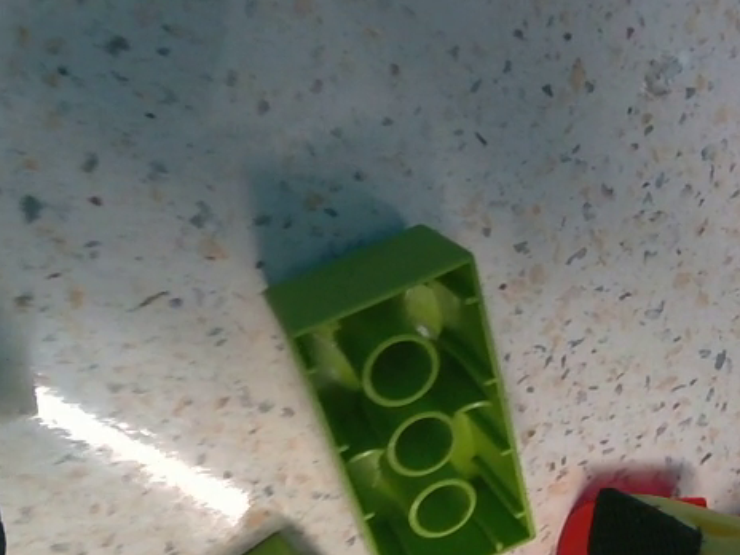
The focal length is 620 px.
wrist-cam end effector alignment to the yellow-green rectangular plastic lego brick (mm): right: 19 and up: 7
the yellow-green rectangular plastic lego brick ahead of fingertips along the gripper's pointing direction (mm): 19
